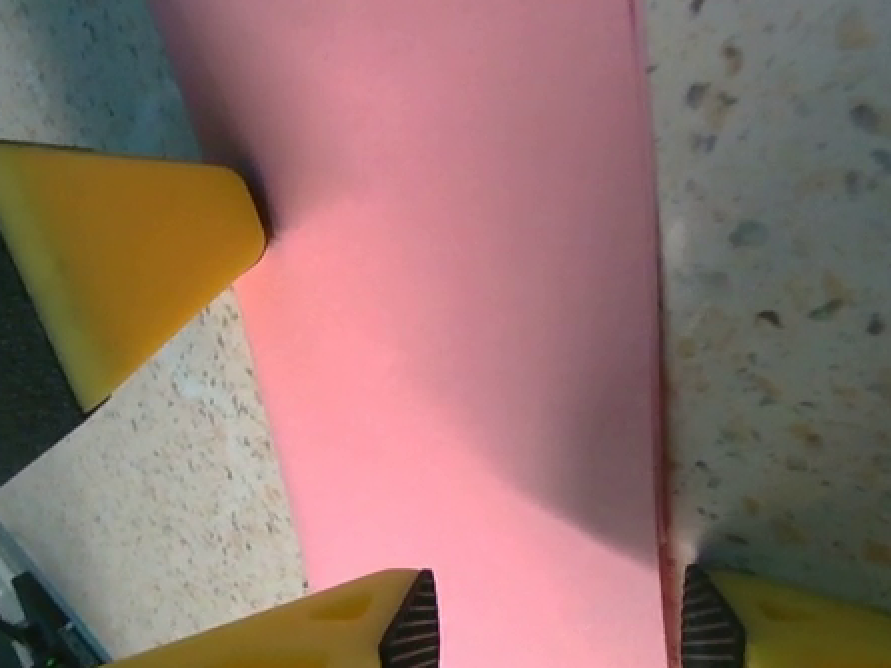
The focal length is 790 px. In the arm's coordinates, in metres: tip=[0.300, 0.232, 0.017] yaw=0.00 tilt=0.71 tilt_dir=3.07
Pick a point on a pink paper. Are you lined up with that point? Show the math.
Pink paper: pixel (397, 13)
Where the gripper would land, going straight down: (616, 558)
Gap right in the image ≈ -0.033 m
Gap up in the image ≈ 0.065 m
Image right, in the arm's axes = (cos(yaw), sin(yaw)) = (cos(0.00), sin(0.00)) = (1.000, 0.000)
Image up, in the arm's axes = (-sin(yaw), cos(yaw)) = (0.000, 1.000)
Move = gap right × image right + gap up × image up = -0.033 × (1.000, 0.000) + 0.065 × (0.000, 1.000) = (-0.033, 0.065) m
Goal = tip + move = (0.300, 0.232) + (-0.033, 0.065) = (0.267, 0.297) m
Length of the move = √((-0.033)² + 0.065²) = 0.073 m
Lined up (within 0.02 m)? 0.073 ≥ 0.02, so no
